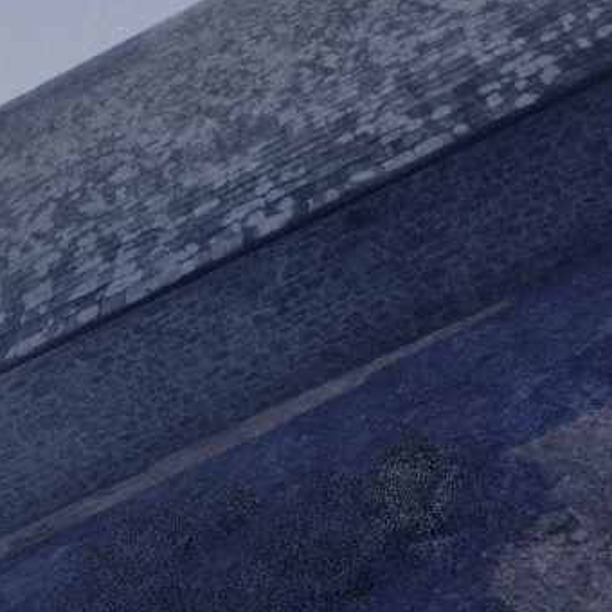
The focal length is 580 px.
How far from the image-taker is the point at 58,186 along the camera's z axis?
13.4m

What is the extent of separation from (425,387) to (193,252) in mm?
4792

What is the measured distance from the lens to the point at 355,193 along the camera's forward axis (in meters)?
9.56

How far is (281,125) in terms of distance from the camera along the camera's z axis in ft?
36.7

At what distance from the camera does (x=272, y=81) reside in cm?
1199

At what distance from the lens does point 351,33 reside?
1173 cm

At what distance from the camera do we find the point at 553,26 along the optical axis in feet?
30.6

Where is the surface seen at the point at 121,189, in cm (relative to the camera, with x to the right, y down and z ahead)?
(-381, -253, 1237)

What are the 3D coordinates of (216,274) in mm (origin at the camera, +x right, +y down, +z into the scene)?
(-1527, -643, 10501)

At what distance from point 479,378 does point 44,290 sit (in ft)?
27.8

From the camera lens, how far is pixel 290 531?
6249mm

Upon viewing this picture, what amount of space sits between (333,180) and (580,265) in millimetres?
4534

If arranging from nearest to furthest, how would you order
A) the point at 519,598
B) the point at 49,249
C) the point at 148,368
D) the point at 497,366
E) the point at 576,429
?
the point at 519,598, the point at 576,429, the point at 497,366, the point at 148,368, the point at 49,249

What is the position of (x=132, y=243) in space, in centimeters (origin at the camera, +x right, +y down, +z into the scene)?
(-325, -128, 1139)

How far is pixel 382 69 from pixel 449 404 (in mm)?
6706

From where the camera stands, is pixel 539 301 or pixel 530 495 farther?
pixel 539 301

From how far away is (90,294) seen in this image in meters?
11.2

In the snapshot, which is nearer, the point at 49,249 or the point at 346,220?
the point at 346,220

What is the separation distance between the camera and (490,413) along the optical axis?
22.5 feet

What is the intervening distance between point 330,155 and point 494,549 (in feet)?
23.5

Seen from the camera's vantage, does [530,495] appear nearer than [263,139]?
Yes

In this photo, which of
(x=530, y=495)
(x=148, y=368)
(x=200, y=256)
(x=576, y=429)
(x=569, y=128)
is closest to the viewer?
(x=530, y=495)

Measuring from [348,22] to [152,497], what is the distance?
10018 millimetres
